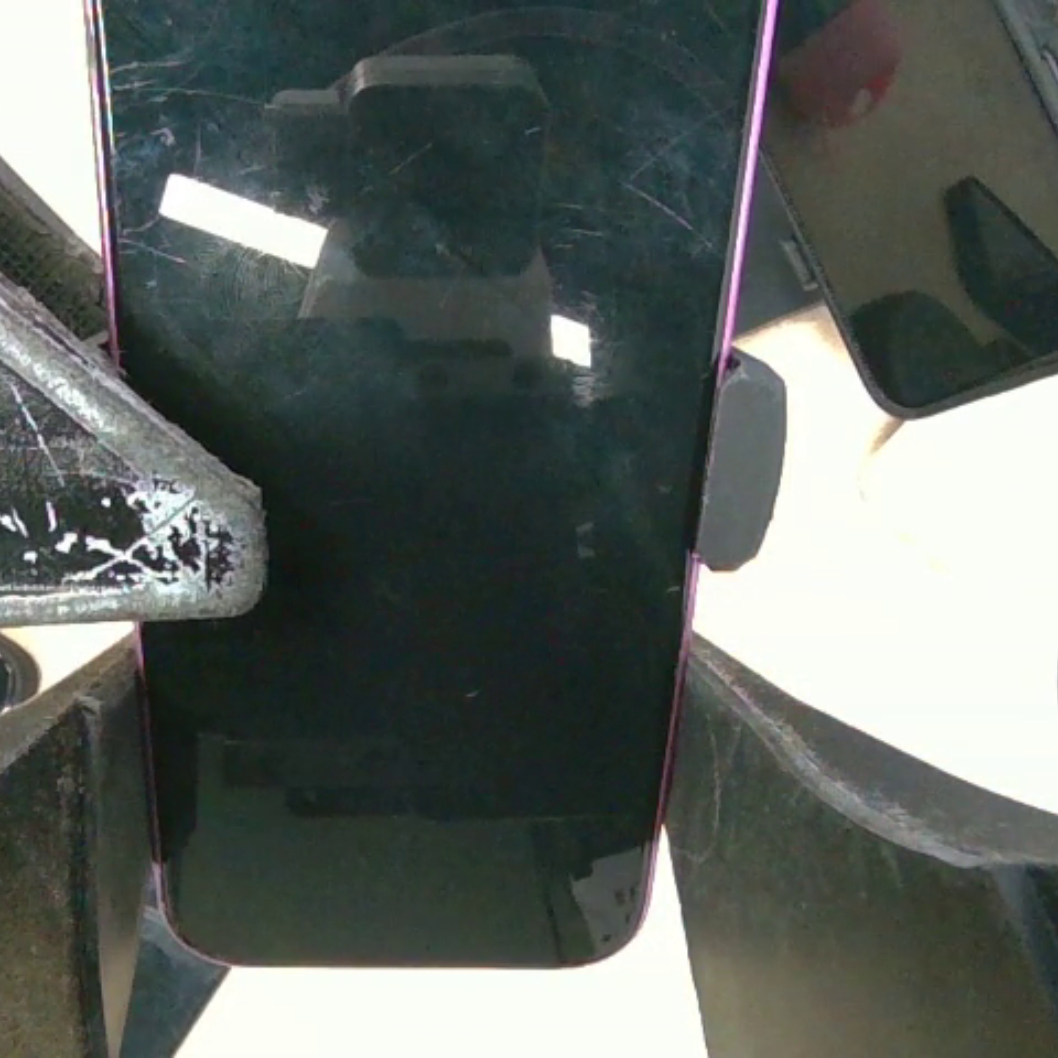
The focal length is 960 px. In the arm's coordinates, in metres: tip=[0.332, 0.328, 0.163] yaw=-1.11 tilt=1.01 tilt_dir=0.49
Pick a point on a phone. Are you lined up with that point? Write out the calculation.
Phone: at (986, 252)
Spot straight below the gripper: (413, 642)
Gap right in the picture ≈ 0.127 m
Gap up in the picture ≈ 0.088 m
Picture right, in the arm's axes = (cos(yaw), sin(yaw)) = (cos(-1.11), sin(-1.11)) = (0.445, -0.896)
Picture up, in the arm's axes = (-sin(yaw), cos(yaw)) = (0.896, 0.445)
Move = gap right × picture right + gap up × picture up = 0.127 × (0.445, -0.896) + 0.088 × (0.896, 0.445) = (0.135, -0.075) m
Target = tip + move = (0.332, 0.328) + (0.135, -0.075) = (0.467, 0.253) m
Distance to move = √(0.135² + (-0.075)²) = 0.154 m
Lined up (within 0.02 m)? 0.154 ≥ 0.02, so no
